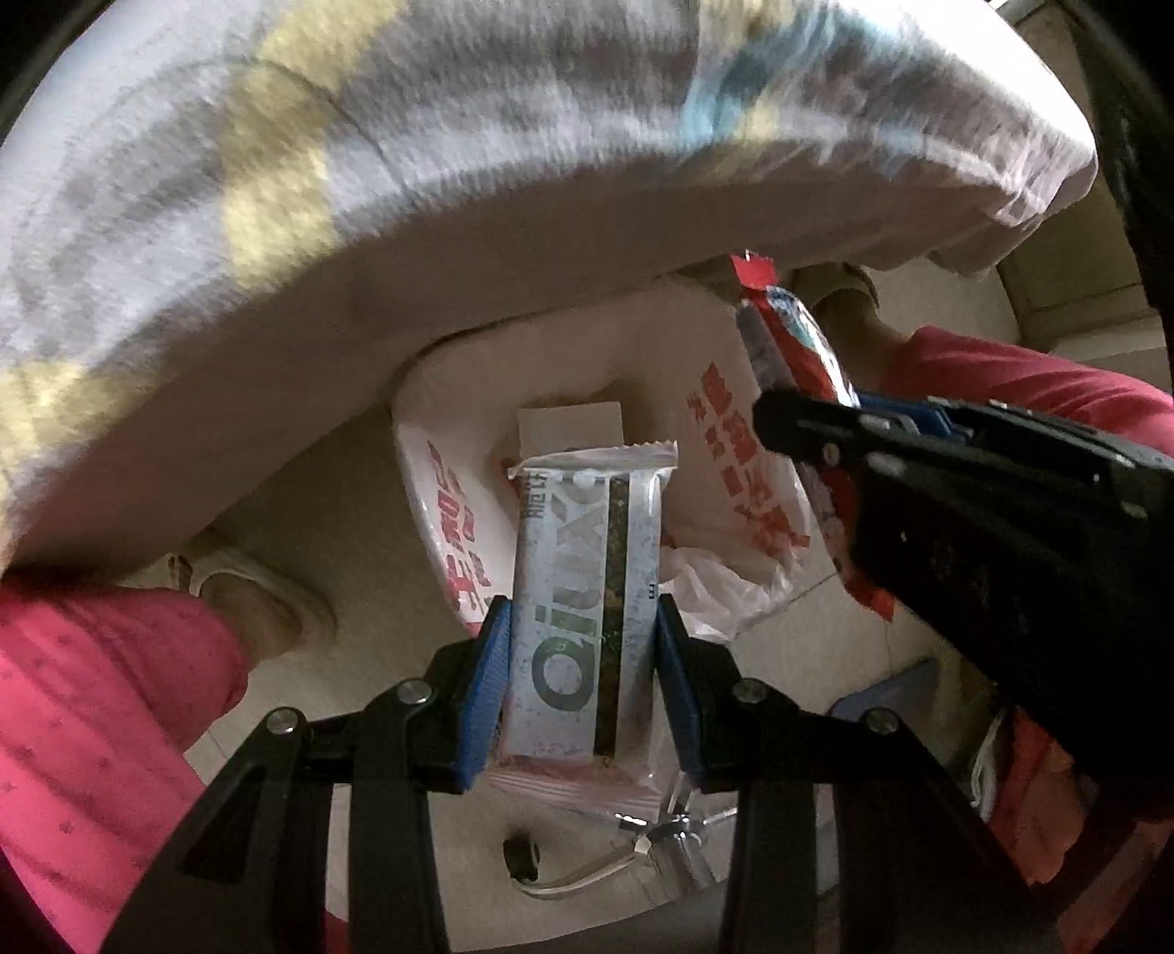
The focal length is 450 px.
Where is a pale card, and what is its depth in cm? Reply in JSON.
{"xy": [569, 430], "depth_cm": 39.8}
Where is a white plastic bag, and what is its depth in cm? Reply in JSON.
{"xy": [440, 507], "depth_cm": 25.1}
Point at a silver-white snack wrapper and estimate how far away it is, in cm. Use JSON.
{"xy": [587, 588], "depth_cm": 11.0}
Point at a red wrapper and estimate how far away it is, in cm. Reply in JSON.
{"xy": [795, 346], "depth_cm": 10.7}
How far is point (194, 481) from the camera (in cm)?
12.1
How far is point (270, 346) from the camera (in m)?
0.065
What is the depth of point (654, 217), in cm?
9.5
